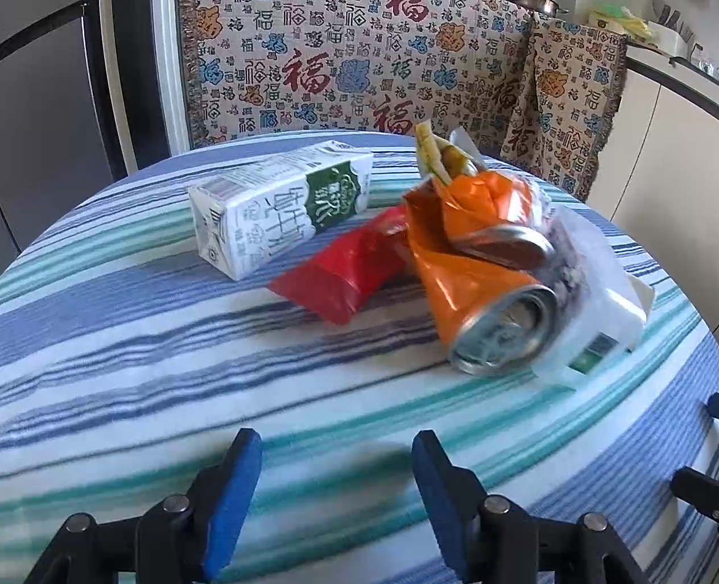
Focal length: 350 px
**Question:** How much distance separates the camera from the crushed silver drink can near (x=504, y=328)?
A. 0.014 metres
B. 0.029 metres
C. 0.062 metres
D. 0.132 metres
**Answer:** D.

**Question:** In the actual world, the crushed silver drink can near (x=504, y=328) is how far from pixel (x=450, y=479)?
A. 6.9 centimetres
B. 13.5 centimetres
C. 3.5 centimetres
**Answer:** A.

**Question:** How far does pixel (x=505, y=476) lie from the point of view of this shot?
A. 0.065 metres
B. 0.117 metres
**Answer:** B.

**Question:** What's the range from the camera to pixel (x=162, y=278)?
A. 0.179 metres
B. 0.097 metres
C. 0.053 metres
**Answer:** A.

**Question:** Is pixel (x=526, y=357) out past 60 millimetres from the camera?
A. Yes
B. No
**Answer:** A.

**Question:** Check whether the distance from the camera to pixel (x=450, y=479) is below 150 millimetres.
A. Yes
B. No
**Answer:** A.

